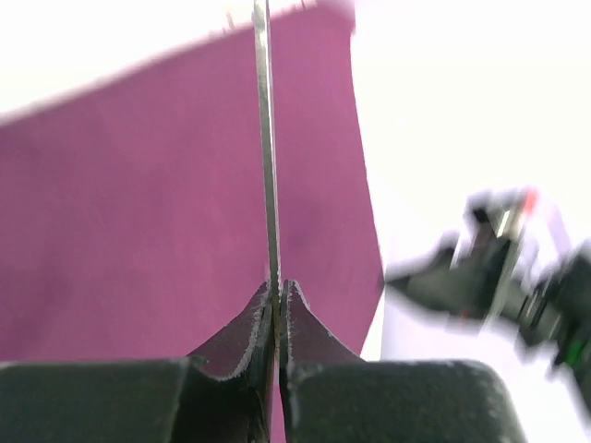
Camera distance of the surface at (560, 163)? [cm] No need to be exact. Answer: I'd say 72 cm.
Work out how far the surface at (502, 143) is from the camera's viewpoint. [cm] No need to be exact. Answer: Its depth is about 78 cm.
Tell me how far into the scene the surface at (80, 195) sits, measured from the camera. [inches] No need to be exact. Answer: It's about 9 in away.
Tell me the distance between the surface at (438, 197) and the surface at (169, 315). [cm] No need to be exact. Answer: roughly 70 cm
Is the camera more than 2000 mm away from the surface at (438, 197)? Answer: no
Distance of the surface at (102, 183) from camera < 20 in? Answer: yes
